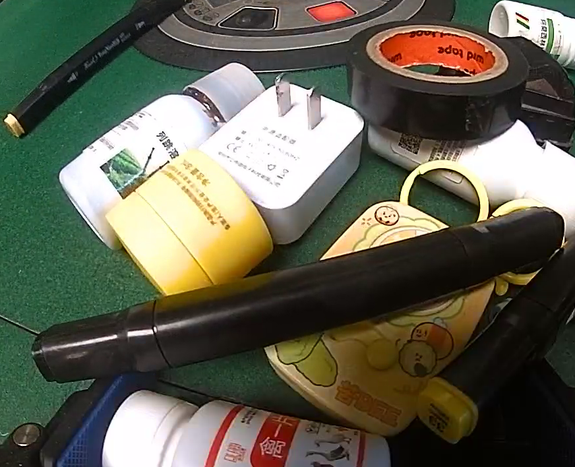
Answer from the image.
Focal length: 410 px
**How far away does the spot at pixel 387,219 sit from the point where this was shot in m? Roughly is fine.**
0.12 m.

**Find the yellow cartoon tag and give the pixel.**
399,349

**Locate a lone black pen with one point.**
96,53

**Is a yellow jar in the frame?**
Yes.

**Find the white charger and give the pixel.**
287,158

